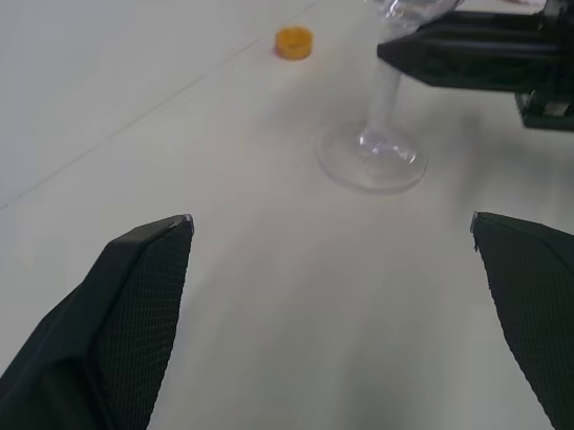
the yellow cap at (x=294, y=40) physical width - 1.1 in
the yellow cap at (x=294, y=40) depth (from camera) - 13.2 in
